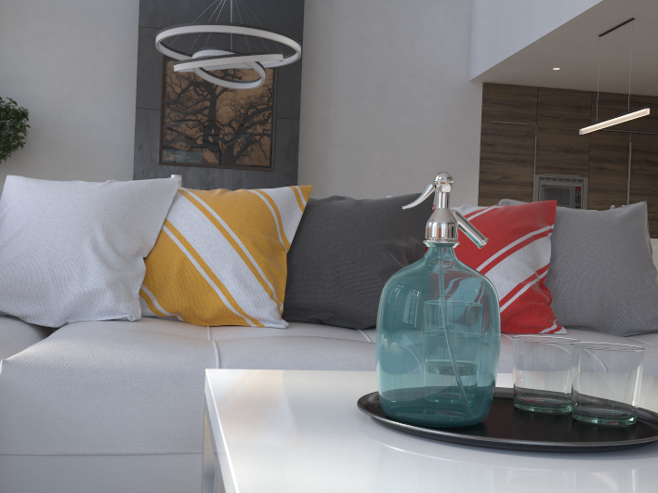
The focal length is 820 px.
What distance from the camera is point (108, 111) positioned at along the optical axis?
775 cm

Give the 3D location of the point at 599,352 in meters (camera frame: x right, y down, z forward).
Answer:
(0.29, 0.11, 0.87)

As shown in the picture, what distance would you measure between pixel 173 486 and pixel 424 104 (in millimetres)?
7110

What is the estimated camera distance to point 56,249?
2.14 m

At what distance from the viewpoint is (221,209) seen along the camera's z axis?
2.28 meters

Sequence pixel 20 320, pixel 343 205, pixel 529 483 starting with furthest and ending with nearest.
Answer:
1. pixel 343 205
2. pixel 20 320
3. pixel 529 483

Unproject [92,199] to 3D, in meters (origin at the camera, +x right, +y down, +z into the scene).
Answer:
(-0.64, -0.13, 2.23)

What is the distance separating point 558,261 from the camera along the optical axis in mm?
2486

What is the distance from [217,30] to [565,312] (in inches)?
139

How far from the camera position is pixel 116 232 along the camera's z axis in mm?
2190

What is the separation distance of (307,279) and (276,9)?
593 centimetres

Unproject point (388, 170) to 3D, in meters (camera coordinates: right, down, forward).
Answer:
(0.60, -0.76, 8.23)

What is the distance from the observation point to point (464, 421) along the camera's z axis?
819 millimetres

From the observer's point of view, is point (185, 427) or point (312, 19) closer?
point (185, 427)

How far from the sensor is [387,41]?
824 cm

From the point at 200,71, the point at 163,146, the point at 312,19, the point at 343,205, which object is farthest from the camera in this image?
the point at 312,19

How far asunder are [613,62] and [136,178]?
442cm

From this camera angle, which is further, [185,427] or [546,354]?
[185,427]

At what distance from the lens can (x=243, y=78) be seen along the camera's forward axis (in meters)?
7.64

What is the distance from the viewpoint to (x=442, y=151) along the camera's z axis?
834 centimetres

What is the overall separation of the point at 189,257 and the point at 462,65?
6.68 metres

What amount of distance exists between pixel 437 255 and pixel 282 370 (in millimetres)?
441

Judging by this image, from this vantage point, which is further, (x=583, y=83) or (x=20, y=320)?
(x=583, y=83)
